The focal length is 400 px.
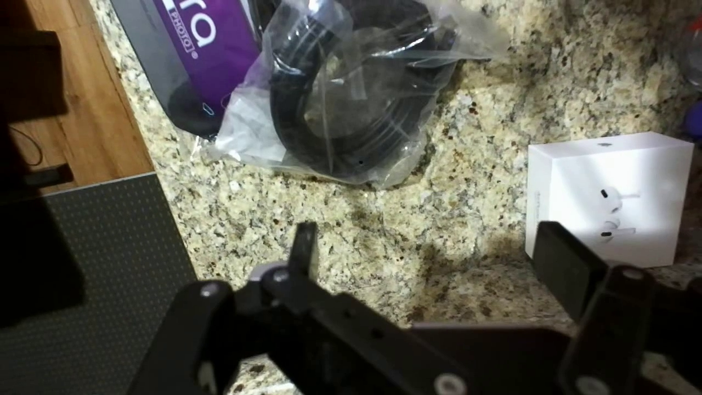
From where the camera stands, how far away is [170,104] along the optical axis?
292 mm

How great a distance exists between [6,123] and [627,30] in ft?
4.984

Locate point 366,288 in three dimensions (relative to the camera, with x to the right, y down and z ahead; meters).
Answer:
(0.012, 0.086, 0.382)

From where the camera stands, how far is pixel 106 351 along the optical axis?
1456 mm

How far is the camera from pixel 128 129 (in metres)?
1.195

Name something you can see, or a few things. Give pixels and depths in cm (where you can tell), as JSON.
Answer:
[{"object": "white box", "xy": [620, 203], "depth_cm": 30.3}, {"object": "clear plastic bag", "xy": [362, 109]}]

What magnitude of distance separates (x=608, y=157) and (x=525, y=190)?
7.5cm

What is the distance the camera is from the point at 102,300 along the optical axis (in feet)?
4.539

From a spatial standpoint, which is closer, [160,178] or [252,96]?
[252,96]

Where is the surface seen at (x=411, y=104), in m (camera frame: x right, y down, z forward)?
(0.042, -0.069, 0.296)

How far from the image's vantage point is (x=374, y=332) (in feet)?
0.281

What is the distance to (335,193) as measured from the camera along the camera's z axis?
351 mm

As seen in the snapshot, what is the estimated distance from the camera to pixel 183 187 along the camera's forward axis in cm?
35.0

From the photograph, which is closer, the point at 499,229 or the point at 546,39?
the point at 546,39

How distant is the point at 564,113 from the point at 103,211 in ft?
4.443

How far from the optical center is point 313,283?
0.366 feet

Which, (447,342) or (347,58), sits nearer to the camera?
(447,342)

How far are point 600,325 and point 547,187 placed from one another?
0.795ft
